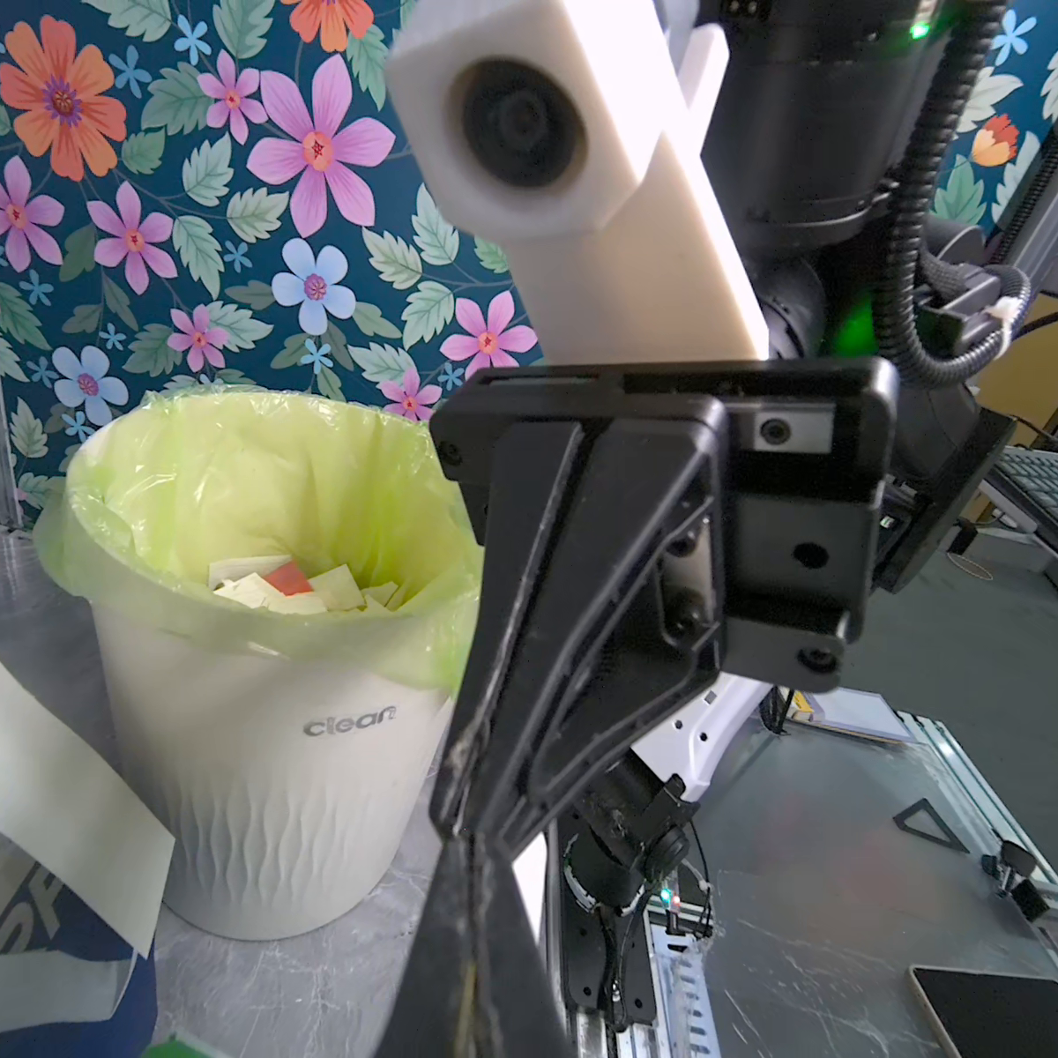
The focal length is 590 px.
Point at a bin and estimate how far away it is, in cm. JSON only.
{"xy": [279, 718], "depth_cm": 29.9}
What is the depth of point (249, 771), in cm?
32.3
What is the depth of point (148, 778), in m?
0.356
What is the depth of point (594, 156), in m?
0.101
